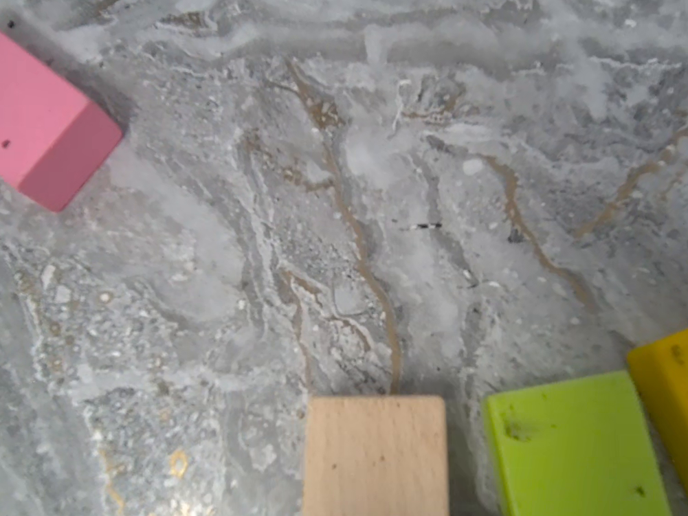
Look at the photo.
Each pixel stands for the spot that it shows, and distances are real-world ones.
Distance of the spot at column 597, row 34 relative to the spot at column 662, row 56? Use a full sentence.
As the crow flies, the spot at column 662, row 56 to the spot at column 597, row 34 is 1.8 cm.

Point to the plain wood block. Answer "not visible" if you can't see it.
column 374, row 478

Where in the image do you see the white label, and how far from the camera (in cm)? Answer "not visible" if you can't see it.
not visible

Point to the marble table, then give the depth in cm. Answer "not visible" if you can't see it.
column 453, row 121, 12.5 cm

